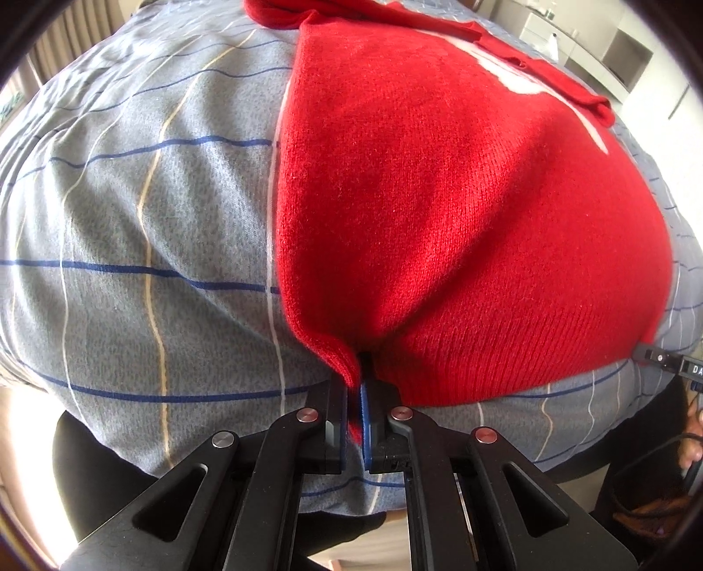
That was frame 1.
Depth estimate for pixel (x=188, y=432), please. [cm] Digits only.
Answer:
7
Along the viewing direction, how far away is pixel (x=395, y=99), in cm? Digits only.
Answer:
8
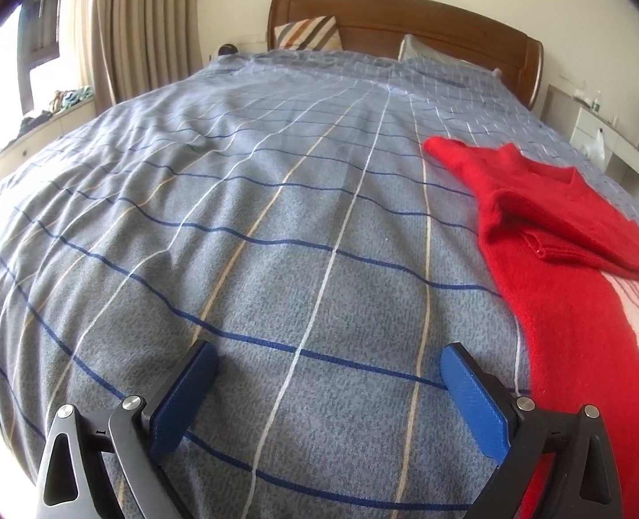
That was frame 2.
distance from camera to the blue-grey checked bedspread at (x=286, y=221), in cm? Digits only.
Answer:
15
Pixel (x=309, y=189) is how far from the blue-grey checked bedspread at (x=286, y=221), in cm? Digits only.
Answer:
4
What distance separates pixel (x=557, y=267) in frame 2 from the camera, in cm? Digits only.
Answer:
12
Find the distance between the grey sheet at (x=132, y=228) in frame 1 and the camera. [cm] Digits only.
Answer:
7
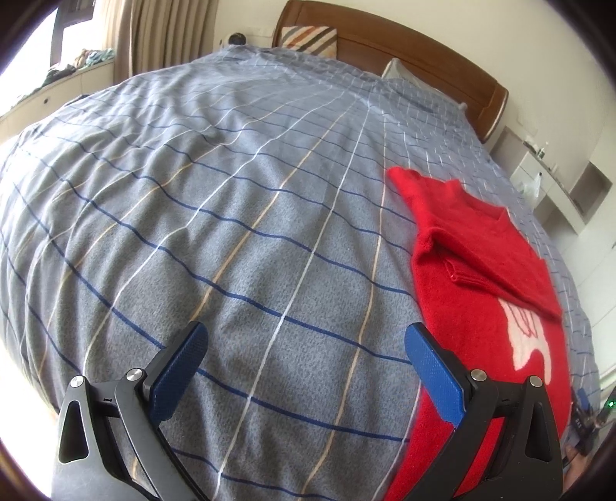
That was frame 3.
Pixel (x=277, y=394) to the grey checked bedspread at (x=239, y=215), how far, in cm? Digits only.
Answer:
13
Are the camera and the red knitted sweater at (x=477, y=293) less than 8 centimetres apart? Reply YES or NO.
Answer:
NO
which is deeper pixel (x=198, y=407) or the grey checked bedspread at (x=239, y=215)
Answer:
grey checked bedspread at (x=239, y=215)
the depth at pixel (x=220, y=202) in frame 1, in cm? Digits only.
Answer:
7
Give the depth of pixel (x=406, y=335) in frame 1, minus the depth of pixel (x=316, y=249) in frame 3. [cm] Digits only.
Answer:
-8
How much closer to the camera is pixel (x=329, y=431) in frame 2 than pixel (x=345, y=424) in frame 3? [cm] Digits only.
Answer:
3
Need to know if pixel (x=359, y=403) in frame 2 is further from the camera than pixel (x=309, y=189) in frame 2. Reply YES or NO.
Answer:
NO
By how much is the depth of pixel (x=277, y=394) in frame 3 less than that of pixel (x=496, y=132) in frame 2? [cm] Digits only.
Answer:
28
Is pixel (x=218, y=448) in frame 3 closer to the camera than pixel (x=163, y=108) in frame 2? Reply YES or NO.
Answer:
YES
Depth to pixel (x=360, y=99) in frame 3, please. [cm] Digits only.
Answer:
64
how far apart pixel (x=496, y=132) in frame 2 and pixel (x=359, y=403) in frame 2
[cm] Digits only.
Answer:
52
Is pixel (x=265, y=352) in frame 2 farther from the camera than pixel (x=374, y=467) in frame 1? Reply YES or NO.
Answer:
YES
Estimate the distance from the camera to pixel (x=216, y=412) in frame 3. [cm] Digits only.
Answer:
10
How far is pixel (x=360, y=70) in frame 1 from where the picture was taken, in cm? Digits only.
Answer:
8
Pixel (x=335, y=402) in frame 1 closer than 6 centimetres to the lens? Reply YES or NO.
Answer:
NO
